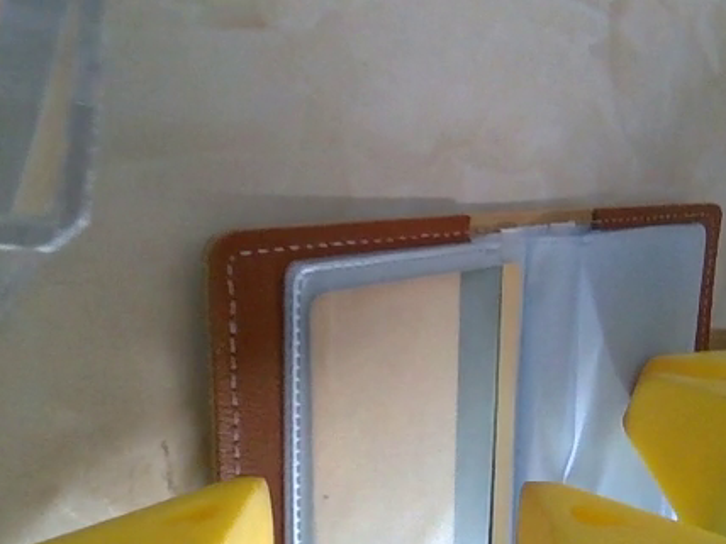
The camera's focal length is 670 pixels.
Q: State the distance between the gripper fingertips and the tan credit card at (x=384, y=419).
[A] 20 millimeters
[B] 31 millimeters
A: B
